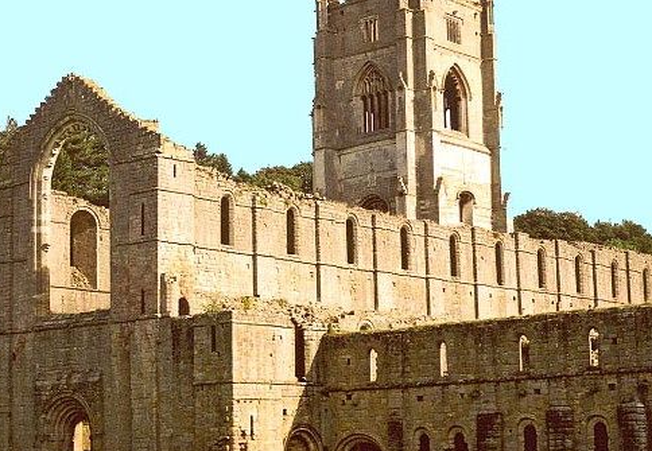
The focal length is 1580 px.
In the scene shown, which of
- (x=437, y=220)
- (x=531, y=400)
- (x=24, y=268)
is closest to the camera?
(x=531, y=400)

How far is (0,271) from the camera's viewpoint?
195ft

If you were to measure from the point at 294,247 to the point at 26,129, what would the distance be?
11.1 m

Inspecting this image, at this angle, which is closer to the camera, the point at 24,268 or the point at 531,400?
the point at 531,400

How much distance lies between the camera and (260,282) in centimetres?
5727

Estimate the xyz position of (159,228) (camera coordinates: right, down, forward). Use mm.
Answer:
(-5638, 92, 53525)

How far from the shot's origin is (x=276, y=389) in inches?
2068

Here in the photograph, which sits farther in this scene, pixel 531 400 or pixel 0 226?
pixel 0 226

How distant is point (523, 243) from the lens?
72.6 metres

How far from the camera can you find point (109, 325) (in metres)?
54.9

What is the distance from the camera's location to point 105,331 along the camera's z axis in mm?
55230

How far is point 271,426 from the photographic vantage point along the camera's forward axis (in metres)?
52.0

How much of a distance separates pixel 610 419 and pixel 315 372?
1167 cm

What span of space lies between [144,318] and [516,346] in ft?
42.6

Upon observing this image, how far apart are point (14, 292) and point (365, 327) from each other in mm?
13306

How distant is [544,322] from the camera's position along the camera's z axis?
1908 inches

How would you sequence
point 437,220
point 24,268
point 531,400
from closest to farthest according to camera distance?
point 531,400
point 24,268
point 437,220

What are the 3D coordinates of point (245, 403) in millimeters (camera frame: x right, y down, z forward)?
(-2606, 5781, 51226)

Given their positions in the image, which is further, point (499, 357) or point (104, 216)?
point (104, 216)

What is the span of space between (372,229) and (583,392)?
60.0 feet

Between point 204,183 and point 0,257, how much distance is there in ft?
30.1

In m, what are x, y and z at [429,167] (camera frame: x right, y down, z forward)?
(5.18, -2.91, 79.29)

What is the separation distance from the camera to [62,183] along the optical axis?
7885 cm
